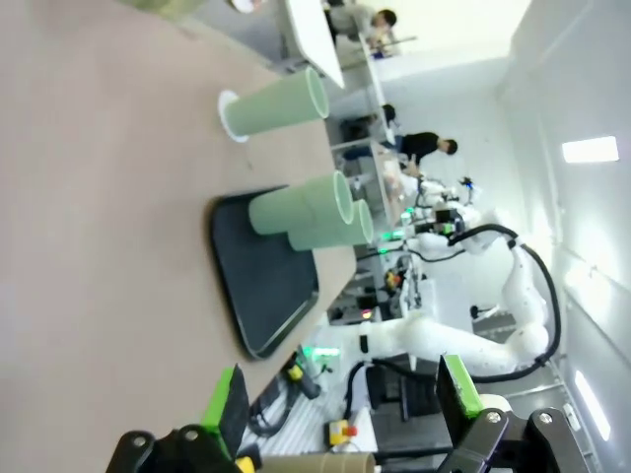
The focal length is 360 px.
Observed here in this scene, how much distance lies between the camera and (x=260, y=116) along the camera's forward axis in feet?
1.822

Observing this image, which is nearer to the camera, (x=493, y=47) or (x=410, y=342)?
(x=410, y=342)

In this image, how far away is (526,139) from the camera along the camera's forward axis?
12.962 ft

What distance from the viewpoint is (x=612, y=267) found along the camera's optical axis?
255.4cm

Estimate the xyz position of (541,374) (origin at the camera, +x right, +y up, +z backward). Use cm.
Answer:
(297.6, -174.2, -386.6)

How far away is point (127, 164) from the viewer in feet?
1.188

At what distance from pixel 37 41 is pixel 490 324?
18.664 feet

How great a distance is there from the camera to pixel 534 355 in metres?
0.847

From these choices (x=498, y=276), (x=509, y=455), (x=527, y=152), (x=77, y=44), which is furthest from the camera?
(x=498, y=276)

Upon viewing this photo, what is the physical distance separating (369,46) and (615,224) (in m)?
3.078

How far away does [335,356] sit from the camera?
3.430ft

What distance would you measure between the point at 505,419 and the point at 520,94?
4856mm

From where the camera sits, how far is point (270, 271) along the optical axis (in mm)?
636

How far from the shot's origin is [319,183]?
54.6cm

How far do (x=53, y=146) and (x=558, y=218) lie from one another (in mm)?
4528

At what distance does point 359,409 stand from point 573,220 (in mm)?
3418

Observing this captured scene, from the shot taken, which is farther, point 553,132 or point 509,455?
point 553,132

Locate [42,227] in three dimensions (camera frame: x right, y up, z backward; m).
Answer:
(-0.239, 0.014, -0.252)

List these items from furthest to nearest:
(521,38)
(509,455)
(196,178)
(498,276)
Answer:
(498,276), (521,38), (196,178), (509,455)

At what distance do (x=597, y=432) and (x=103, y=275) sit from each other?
14.112ft

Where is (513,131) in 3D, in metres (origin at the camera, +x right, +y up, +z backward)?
(2.743, 1.545, -4.330)

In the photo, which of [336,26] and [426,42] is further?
[426,42]

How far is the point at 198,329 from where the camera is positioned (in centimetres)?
43.4
